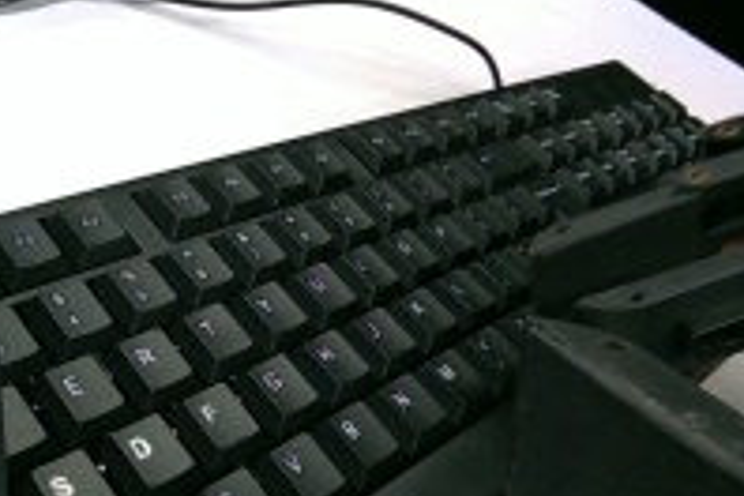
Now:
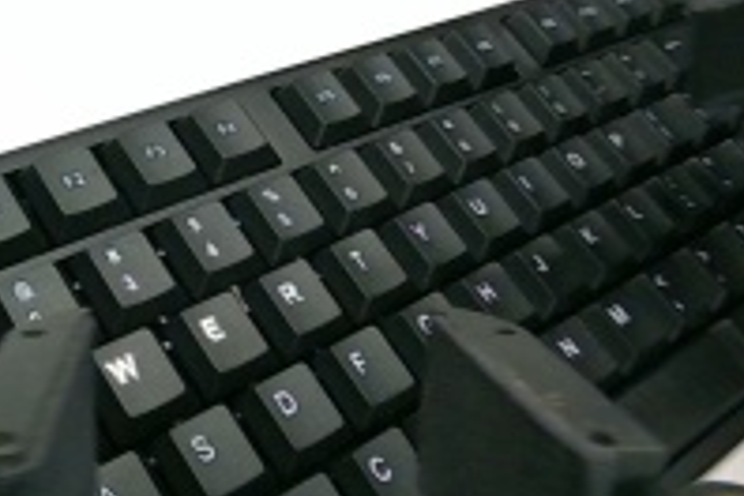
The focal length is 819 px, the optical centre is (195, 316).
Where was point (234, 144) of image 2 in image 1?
[97, 235]
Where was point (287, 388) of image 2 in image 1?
[142, 435]
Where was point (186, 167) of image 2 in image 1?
[52, 253]
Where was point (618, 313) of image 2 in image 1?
[446, 371]
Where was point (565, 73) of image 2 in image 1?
[394, 180]
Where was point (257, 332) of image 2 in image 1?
[114, 388]
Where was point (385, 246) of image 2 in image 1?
[233, 316]
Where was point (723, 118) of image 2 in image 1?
[533, 215]
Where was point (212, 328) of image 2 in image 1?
[73, 385]
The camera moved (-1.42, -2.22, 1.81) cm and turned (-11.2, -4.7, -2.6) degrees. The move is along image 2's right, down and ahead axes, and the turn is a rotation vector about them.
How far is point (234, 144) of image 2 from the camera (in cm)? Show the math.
Match in image 1: (97, 235)
Lens distortion: small
With the camera's turn undone = (97, 235) rotated by (11.2, 4.7, 2.6) degrees = (170, 66)
Disparity in y = 66 − 144 = -78 px
Pixels from centre = 66 − 316 = -250 px
Depth = (focal length × move down − pixels from centre × move ahead) ÷ disparity = (819 × (-2.22) − (-250) × 1.81) ÷ (-78) = (-1818.18 − (-452.5)) ÷ (-78) = -1365.68 ÷ (-78) = 17.5 cm
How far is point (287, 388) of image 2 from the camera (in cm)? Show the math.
Match in image 1: (142, 435)
Lens distortion: small
With the camera's turn undone = (142, 435) rotated by (11.2, 4.7, 2.6) degrees = (208, 273)
Disparity in y = 273 − 388 = -115 px
Pixels from centre = 273 − 316 = -43 px
Depth = (focal length × move down − pixels from centre × move ahead) ÷ disparity = (819 × (-2.22) − (-43) × 1.81) ÷ (-115) = (-1818.18 − (-77.83)) ÷ (-115) = -1740.35 ÷ (-115) = 15.1 cm
